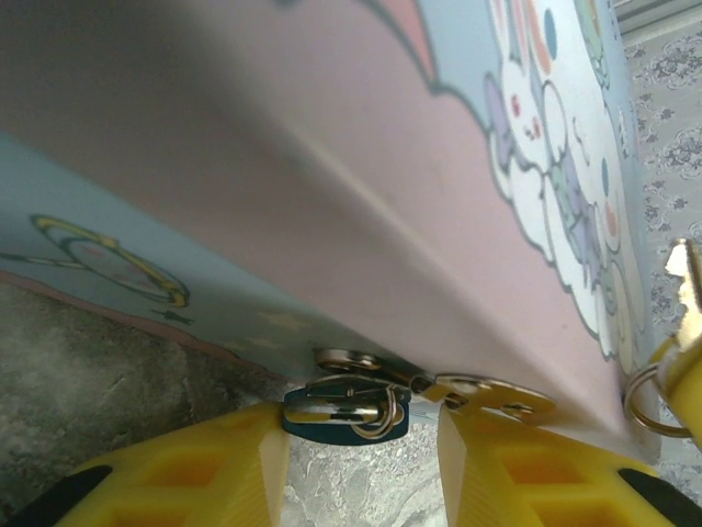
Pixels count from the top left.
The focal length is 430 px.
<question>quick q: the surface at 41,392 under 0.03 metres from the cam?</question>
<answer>no</answer>
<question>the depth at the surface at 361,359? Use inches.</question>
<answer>2.8 inches</answer>
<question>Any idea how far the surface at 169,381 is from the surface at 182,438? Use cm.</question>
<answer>1.8 centimetres</answer>
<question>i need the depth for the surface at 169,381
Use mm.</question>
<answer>87 millimetres</answer>
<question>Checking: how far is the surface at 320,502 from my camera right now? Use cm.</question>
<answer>11.6 centimetres</answer>
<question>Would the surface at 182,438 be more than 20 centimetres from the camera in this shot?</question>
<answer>no</answer>
